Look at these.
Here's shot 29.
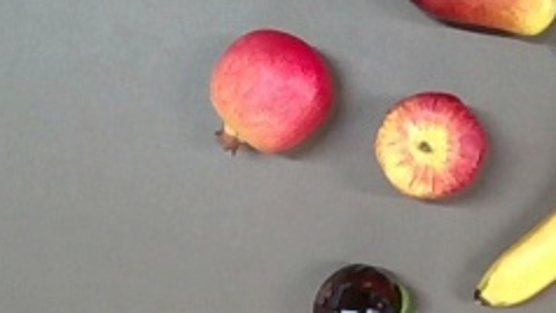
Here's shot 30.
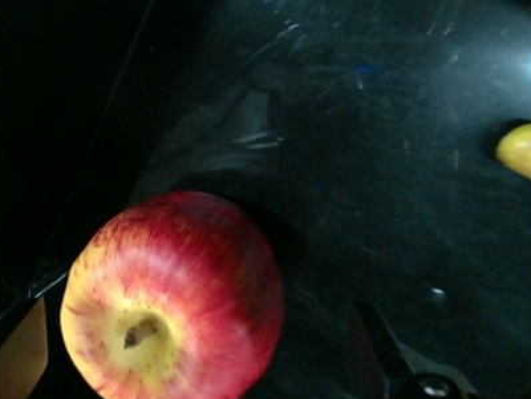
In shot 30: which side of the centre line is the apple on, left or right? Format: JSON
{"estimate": "left"}

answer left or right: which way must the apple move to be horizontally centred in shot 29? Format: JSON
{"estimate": "left"}

